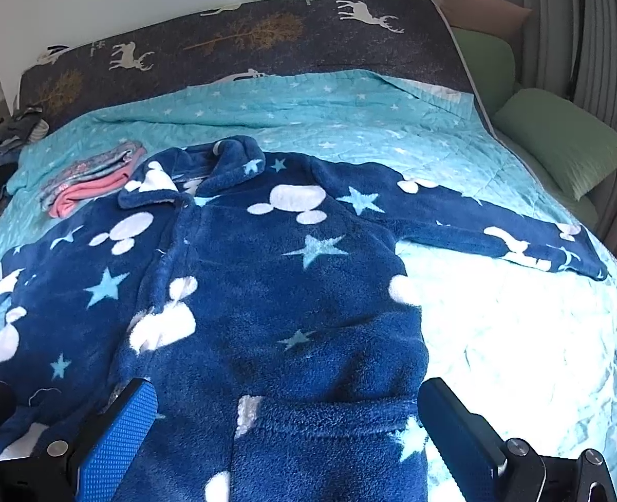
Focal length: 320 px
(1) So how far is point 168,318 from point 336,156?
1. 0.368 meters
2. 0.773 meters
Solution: 1
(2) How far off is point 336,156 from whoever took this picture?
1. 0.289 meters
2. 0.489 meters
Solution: 2
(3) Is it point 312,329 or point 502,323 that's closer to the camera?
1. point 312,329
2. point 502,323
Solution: 1
